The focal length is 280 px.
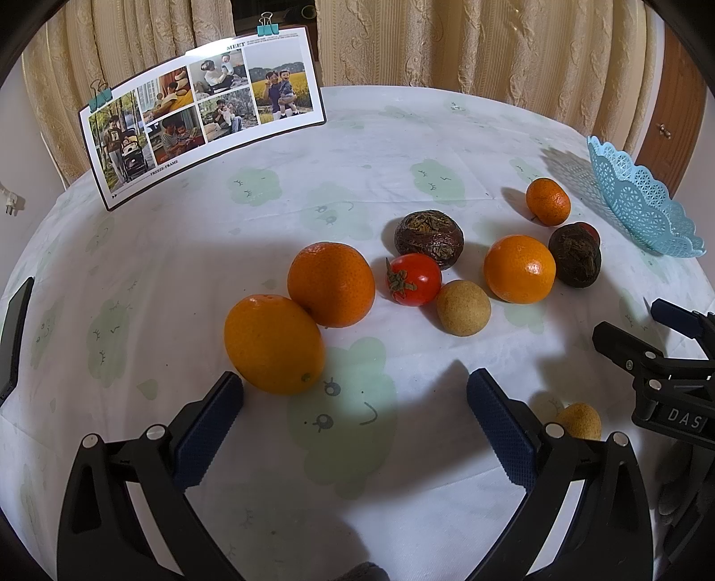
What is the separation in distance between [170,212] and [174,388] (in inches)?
6.58

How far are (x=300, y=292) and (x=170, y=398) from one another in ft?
0.284

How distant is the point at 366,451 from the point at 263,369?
5.1 centimetres

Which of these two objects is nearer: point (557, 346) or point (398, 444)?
point (398, 444)

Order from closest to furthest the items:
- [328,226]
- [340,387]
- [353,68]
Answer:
1. [340,387]
2. [328,226]
3. [353,68]

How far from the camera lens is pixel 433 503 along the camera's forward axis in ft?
0.267

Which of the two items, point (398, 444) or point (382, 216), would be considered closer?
point (398, 444)

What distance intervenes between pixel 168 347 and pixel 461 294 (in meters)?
0.151

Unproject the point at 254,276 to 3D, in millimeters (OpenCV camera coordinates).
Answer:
(-57, -11, 150)

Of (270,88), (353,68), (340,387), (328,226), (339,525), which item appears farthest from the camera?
(353,68)

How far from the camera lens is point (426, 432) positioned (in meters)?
0.099

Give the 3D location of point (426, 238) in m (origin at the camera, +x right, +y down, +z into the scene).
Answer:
(0.037, -0.029, 0.138)

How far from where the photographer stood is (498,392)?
0.277ft

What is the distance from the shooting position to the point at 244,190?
20.5 cm

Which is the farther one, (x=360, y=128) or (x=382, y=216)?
(x=360, y=128)

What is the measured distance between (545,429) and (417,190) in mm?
183

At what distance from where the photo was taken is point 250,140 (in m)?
0.266

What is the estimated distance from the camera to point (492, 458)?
9.0cm

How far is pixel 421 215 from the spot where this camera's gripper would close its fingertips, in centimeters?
8.9

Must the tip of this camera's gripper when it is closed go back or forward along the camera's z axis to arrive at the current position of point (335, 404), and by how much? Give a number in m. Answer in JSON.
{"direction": "back", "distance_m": 0.023}

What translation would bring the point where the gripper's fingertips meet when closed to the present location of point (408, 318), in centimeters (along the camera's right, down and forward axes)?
(2.6, -2.4, 0.1)

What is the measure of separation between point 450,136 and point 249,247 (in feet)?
0.859

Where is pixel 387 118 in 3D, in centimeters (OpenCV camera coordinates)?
(4.2, -22.7, 29.9)

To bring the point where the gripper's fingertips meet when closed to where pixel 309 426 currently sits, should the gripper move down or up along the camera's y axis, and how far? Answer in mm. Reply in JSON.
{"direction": "down", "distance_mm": 19}

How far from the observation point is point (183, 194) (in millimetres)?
213

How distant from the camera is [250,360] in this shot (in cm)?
9.0

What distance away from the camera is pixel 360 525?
78 mm
